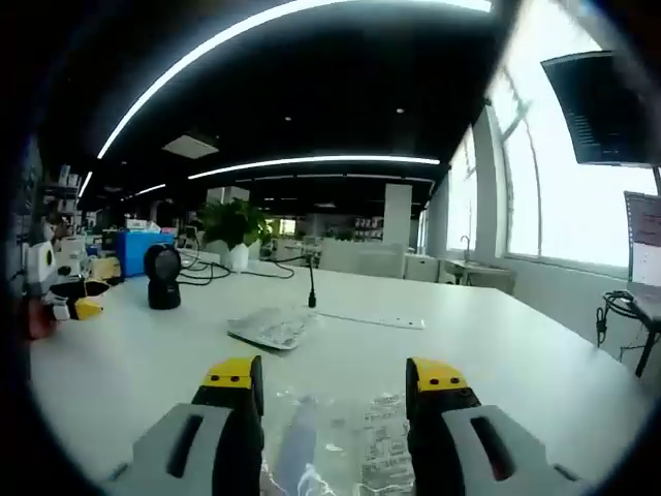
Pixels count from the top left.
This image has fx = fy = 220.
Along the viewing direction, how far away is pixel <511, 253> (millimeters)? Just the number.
1493

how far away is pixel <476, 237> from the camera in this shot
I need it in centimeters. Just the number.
221.1

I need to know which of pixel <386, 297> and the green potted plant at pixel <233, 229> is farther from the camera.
green potted plant at pixel <233, 229>

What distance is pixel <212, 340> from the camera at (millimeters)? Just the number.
278

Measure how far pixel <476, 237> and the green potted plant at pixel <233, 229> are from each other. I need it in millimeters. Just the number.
2437

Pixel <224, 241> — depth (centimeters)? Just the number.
80.6

